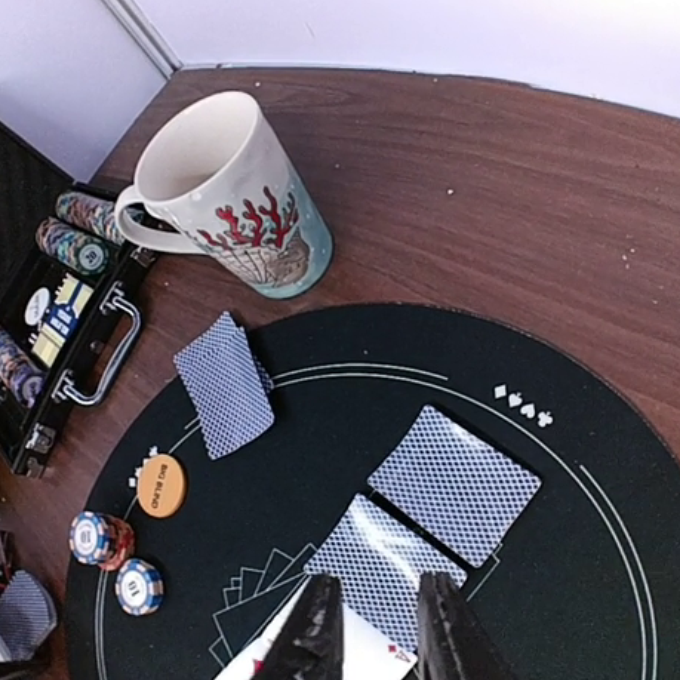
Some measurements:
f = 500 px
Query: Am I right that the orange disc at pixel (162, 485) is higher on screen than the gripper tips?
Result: yes
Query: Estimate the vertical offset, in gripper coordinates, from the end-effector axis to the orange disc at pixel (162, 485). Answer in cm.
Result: down by 15.9cm
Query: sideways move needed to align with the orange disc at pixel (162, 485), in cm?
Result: left by 15.9cm
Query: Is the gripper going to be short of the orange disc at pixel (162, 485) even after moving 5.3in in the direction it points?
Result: yes
